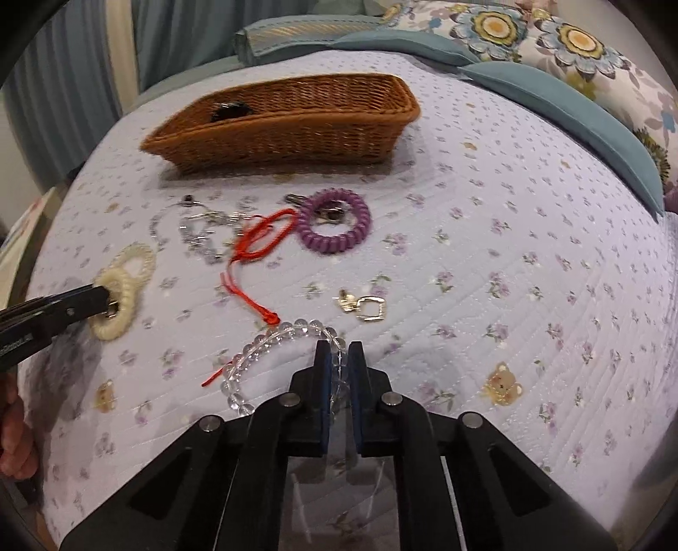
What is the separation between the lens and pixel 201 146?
196 mm

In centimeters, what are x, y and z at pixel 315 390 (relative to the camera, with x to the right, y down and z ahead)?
(-0.8, 3.8, 8.6)

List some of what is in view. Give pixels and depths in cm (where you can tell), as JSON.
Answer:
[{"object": "small gold charm", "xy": [365, 305], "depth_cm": 13.9}, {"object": "clear bead bracelet", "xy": [263, 343]}, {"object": "red cord", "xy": [259, 237]}, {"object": "purple coil tie", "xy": [335, 221]}]

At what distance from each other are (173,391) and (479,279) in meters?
0.187

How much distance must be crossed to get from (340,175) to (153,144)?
19.3 cm

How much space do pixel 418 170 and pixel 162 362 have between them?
252 mm

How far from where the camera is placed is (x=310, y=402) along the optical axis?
0.263 ft

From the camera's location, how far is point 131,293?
5.66 inches

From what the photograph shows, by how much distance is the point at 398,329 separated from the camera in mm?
129

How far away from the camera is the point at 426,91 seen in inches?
16.88

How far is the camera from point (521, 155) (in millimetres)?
279

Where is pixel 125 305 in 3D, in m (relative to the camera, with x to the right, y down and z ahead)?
(-0.150, 0.017, 0.138)

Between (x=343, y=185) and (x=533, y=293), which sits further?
(x=343, y=185)

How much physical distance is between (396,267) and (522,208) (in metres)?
0.151

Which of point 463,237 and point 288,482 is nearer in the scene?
point 288,482

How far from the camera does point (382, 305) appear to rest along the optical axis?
0.139 meters

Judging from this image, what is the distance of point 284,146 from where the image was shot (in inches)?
8.13

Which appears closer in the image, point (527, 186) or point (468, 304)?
point (468, 304)
